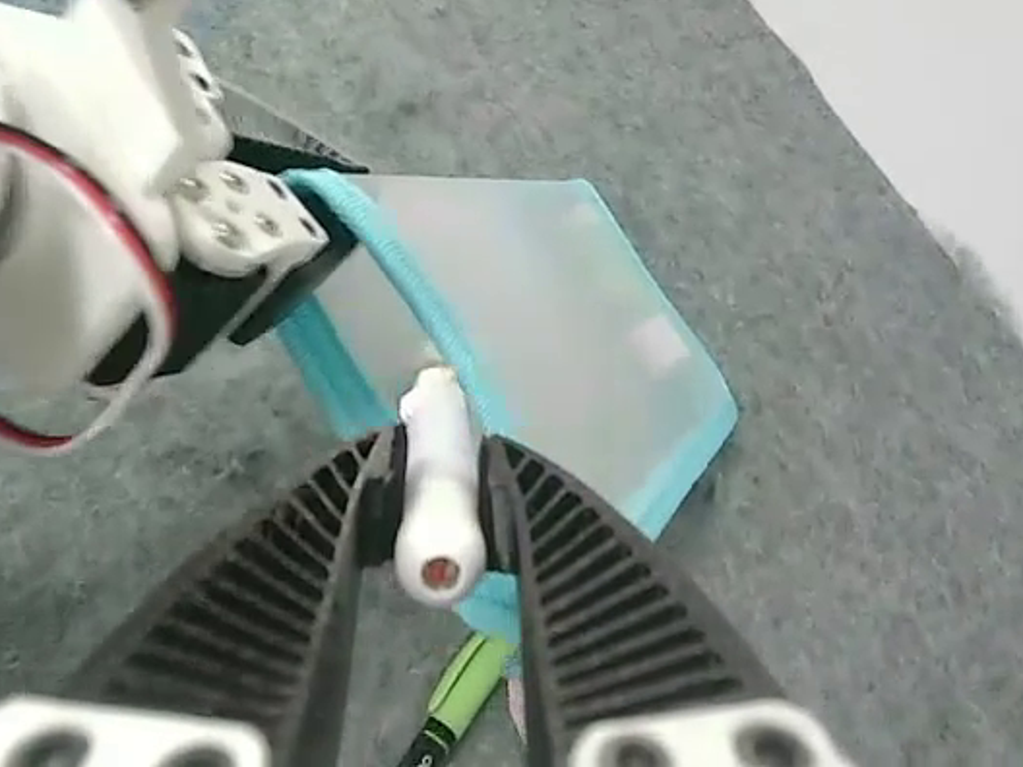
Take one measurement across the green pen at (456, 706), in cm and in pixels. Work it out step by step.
Real span ≈ 1.7 cm
Opposite edges: (432, 689), (475, 719)
Span in the image = √((475 - 432)² + (719 - 689)²) = 52 px
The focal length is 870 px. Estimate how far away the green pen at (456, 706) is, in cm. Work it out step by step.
Distance from the camera = focal length × real span / span in the image = 870 × 1.7 / 52 = 28.4 cm
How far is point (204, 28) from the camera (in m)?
0.38
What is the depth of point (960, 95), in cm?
45.5
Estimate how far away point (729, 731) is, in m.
0.07
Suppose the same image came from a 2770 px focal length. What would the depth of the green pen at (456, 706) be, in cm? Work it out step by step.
Distance from the camera = focal length × real span / span in the image = 2770 × 1.7 / 52 = 90.6 cm
